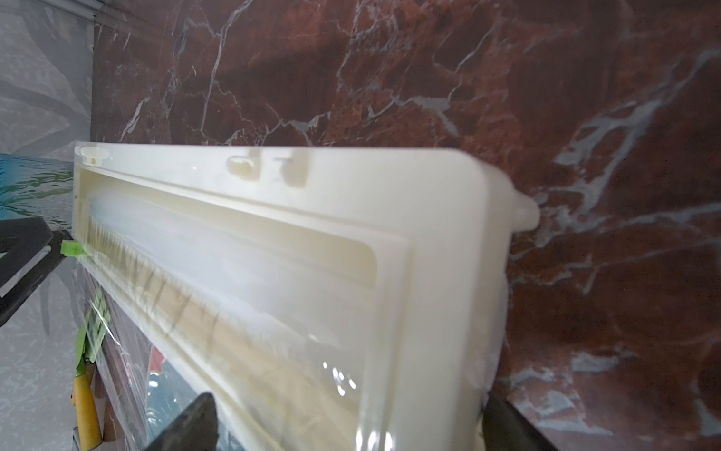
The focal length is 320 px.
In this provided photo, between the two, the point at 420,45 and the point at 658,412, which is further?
the point at 420,45

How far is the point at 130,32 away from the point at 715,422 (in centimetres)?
58.4

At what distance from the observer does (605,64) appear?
0.359ft

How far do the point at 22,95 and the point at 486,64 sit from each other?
71.4 cm

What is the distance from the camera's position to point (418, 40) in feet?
0.495

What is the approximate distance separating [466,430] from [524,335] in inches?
2.56

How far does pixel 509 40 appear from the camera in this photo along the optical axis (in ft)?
0.417

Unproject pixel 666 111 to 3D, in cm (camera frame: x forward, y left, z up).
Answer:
(10.1, -9.2, 3.2)

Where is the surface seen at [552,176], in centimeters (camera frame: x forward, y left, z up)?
(11.9, -6.9, 1.6)

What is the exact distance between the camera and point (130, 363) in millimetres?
393

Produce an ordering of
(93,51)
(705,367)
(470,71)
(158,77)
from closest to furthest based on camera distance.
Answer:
1. (705,367)
2. (470,71)
3. (158,77)
4. (93,51)

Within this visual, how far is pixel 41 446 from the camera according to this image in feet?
1.836

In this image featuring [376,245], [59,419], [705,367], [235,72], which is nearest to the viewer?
[376,245]

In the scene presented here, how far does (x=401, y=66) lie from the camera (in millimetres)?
156

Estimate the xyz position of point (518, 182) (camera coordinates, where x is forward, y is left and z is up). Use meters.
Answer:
(0.125, -0.060, 0.015)

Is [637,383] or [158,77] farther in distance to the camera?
[158,77]

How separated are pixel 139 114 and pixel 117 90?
10.4cm

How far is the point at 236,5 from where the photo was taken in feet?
0.811

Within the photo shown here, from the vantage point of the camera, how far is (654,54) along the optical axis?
0.102 m

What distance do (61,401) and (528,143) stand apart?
0.839 m

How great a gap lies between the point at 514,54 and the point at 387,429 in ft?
0.422

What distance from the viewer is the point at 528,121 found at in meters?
0.123
